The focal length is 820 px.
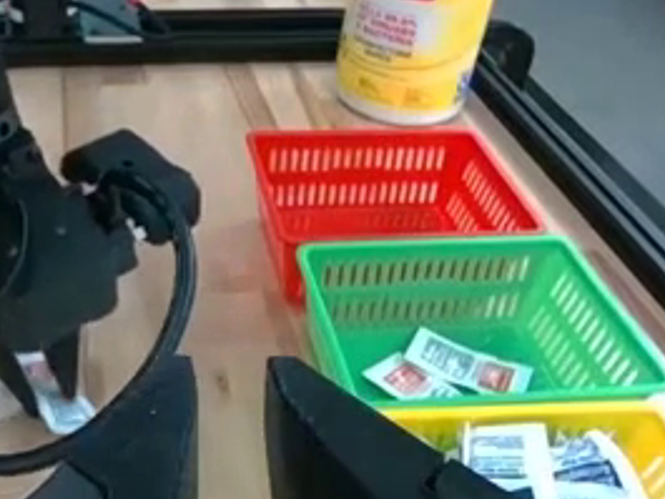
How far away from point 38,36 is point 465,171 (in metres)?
0.368

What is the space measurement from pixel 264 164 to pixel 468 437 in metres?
0.238

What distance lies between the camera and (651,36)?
3.294 metres

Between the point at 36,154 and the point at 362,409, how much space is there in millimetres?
251

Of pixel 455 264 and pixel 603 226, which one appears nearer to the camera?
pixel 455 264

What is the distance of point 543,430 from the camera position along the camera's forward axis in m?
0.357

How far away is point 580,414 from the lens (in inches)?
14.70

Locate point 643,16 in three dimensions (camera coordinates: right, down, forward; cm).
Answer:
(116.9, -90.0, 344.9)

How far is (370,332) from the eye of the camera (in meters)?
0.472

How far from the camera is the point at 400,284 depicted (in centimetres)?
46.2

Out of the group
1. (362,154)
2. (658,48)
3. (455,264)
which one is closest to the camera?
(455,264)

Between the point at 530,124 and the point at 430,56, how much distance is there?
0.104 metres

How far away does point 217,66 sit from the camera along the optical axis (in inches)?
27.96

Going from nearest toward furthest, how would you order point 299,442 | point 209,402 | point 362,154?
point 299,442 → point 209,402 → point 362,154

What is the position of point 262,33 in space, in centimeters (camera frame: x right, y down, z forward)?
(-6.6, -19.4, 74.2)

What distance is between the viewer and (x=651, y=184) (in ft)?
8.004

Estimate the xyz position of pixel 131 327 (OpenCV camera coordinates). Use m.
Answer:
(-0.113, 0.044, 0.446)

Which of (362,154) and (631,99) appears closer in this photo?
(362,154)

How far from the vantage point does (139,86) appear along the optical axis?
2.174 feet

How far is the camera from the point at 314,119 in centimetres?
66.2

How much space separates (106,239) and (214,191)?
0.254 m

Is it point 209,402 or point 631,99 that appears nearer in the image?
point 209,402

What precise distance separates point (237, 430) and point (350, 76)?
0.355 metres
